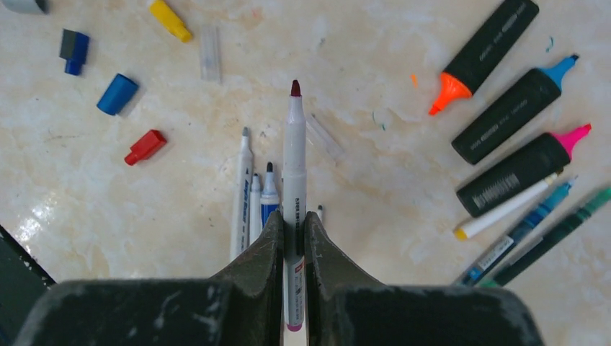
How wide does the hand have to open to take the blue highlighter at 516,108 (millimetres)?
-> 26 mm
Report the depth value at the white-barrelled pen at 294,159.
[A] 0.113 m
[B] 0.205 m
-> A
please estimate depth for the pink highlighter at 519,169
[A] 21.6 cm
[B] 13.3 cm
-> A
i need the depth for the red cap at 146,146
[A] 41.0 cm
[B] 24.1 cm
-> B
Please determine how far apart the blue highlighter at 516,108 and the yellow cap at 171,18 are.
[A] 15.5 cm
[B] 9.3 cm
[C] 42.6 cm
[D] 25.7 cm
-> D
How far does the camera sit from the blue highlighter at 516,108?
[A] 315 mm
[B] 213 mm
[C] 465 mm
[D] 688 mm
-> B
